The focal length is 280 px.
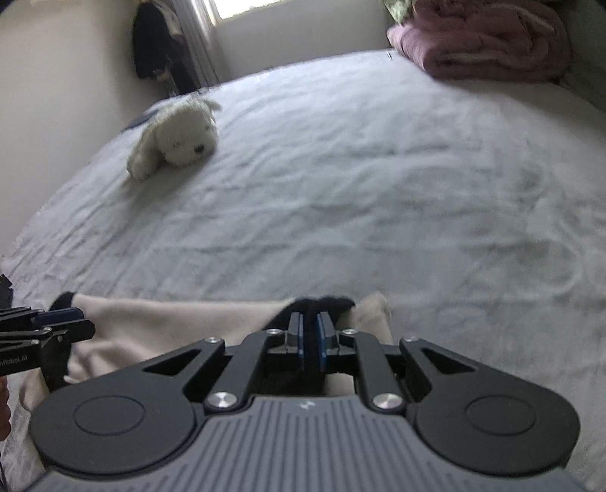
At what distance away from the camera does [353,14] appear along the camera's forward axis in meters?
1.581

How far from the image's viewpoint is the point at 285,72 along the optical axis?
106.3 cm

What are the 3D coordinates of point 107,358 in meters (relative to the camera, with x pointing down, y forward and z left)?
(0.093, 0.187, 0.171)

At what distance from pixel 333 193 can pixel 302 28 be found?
7.396 ft

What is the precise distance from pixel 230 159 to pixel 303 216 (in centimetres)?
24.3

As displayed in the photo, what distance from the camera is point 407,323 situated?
180mm

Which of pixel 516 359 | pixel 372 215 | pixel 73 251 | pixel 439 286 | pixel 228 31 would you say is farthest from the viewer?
pixel 228 31

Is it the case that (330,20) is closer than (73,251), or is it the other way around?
(73,251)

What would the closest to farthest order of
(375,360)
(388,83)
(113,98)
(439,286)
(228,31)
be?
(375,360)
(439,286)
(388,83)
(113,98)
(228,31)

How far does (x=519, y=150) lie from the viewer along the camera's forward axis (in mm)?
282

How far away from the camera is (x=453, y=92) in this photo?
472 millimetres

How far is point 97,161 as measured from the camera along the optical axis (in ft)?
3.241

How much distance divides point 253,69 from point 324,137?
7.282 ft

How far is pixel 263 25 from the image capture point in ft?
5.807

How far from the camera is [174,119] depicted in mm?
453

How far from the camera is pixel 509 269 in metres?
0.183

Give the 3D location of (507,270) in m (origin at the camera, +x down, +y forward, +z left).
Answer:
(0.015, 0.184, -0.163)

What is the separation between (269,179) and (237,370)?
1.066ft

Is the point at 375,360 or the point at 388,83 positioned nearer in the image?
the point at 375,360

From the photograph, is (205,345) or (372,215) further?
(372,215)

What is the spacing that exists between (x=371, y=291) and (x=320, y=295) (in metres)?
0.040

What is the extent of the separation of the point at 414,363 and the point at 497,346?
125 millimetres

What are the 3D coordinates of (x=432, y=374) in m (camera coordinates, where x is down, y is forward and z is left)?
(0.032, 0.063, -0.033)
